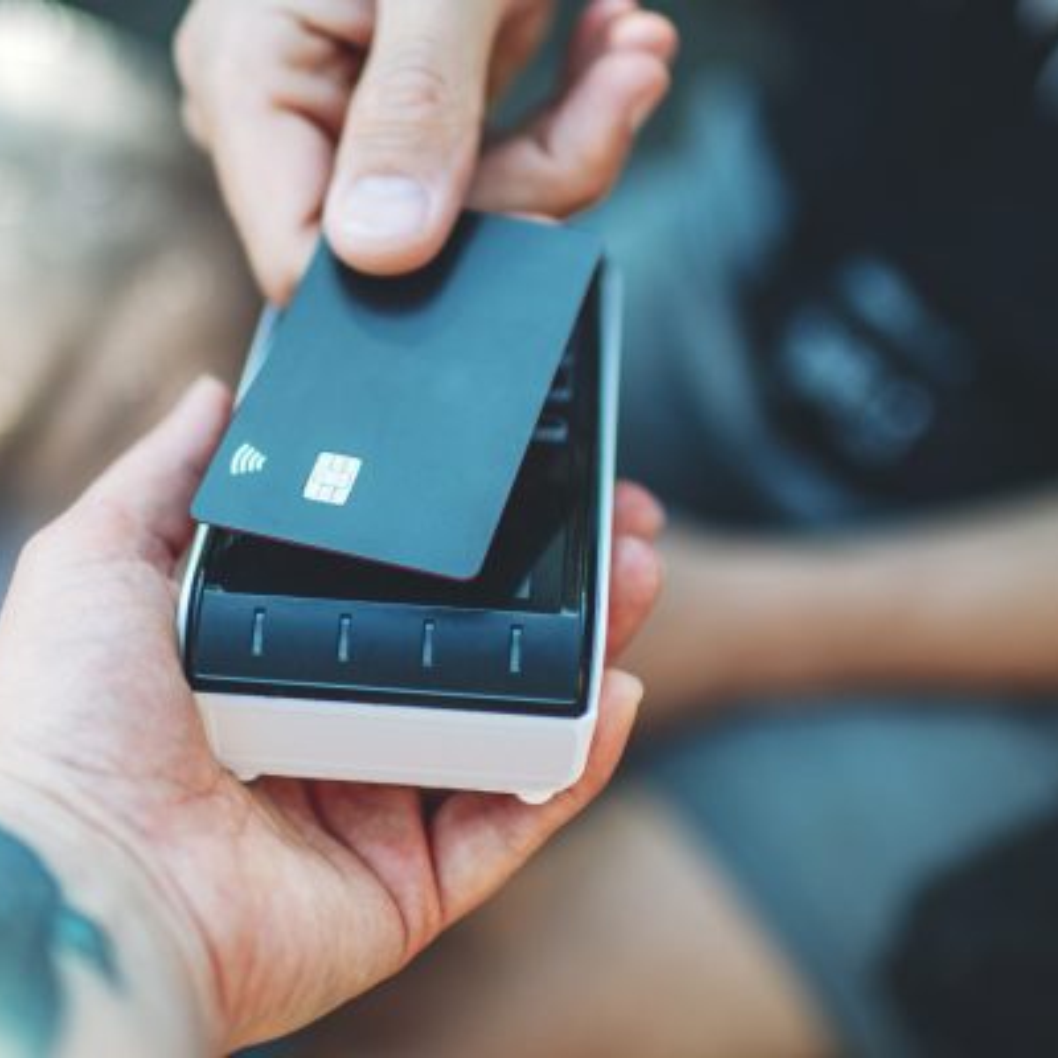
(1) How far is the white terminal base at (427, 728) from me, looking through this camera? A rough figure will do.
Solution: Close to 15 inches.
